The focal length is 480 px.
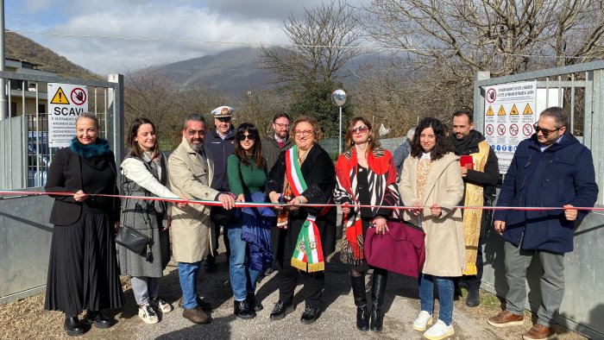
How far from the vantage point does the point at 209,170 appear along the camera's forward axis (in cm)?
474

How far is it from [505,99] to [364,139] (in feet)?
6.79

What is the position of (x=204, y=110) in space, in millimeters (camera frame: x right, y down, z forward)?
(-4967, -3024, 24547)

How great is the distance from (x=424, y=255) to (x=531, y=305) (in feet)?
4.91

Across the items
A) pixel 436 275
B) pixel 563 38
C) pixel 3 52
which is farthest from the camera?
pixel 563 38

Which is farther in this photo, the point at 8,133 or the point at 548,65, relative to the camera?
the point at 548,65

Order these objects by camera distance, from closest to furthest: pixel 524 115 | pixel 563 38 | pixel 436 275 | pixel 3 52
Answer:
pixel 436 275, pixel 524 115, pixel 3 52, pixel 563 38

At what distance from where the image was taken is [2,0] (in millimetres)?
9453

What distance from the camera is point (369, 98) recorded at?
81.0 feet

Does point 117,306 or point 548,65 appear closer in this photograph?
point 117,306

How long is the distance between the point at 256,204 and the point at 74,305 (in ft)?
6.03

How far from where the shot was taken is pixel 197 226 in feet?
14.8

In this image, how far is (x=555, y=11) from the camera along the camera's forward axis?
14.5 meters

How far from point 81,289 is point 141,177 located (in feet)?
3.72

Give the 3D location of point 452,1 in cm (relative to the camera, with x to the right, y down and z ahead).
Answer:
(471, -527, 1500)

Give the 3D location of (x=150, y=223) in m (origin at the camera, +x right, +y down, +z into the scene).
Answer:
(-1.40, 0.50, 4.44)

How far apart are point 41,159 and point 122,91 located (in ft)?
4.21

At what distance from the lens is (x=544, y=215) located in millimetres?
4105

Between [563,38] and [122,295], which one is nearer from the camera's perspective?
[122,295]

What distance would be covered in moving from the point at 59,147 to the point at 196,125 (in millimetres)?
1834

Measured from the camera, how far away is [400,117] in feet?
70.2

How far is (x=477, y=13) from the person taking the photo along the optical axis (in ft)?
48.8

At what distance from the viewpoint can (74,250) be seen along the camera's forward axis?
13.9 feet
